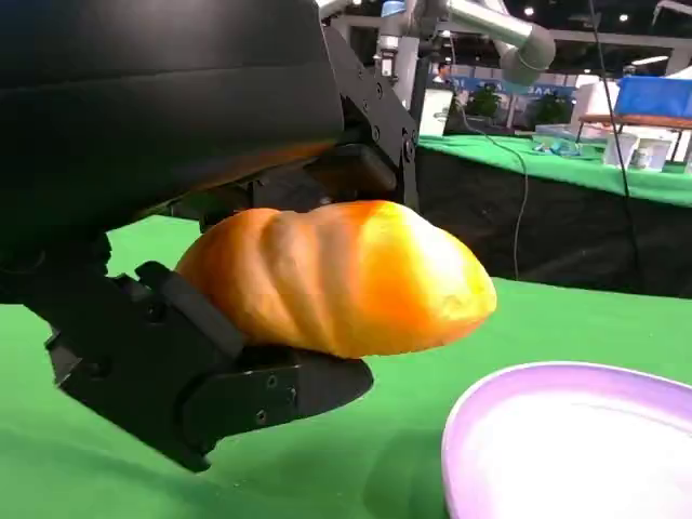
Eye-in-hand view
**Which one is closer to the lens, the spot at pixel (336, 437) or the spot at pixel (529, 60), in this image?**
spot at pixel (336, 437)

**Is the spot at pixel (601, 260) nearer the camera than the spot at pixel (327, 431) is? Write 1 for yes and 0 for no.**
0

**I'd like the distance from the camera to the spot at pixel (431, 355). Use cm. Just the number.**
28.9

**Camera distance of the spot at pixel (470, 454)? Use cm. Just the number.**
19.1

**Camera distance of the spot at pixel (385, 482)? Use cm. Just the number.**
18.6

